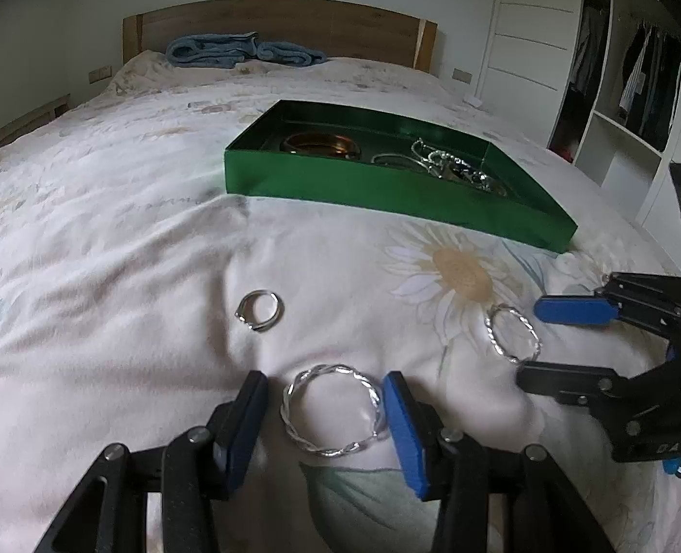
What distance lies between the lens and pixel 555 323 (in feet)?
0.494

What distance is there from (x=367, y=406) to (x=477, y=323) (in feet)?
0.241

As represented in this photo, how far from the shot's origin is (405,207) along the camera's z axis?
20.4cm

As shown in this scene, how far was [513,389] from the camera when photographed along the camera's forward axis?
0.112 metres

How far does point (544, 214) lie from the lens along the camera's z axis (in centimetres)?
19.9

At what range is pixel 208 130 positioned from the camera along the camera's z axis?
1.005ft

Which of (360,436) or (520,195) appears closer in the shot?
(360,436)

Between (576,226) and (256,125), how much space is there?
11.90 inches

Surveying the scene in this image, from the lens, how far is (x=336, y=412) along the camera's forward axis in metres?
0.098

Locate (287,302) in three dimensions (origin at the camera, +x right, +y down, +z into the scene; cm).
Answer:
(-2.4, 1.1, 13.1)

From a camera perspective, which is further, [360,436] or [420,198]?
[420,198]

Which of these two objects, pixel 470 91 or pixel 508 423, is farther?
pixel 470 91

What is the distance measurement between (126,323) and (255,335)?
0.062m

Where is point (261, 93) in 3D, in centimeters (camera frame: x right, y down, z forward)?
(-17.2, -42.2, 57.0)

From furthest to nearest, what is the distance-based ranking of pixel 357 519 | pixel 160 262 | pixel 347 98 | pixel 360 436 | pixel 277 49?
pixel 277 49 > pixel 347 98 > pixel 160 262 > pixel 360 436 > pixel 357 519

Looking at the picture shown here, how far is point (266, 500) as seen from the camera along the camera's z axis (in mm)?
73

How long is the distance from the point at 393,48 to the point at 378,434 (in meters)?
1.967

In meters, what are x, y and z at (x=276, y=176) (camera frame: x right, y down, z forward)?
(-0.042, -0.067, 0.189)

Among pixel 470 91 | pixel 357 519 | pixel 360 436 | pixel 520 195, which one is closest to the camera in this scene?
pixel 357 519

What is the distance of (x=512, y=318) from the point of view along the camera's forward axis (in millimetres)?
144

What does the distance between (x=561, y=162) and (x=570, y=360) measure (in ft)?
2.777

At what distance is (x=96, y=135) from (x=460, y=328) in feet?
1.877

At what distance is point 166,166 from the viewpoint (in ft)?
0.724
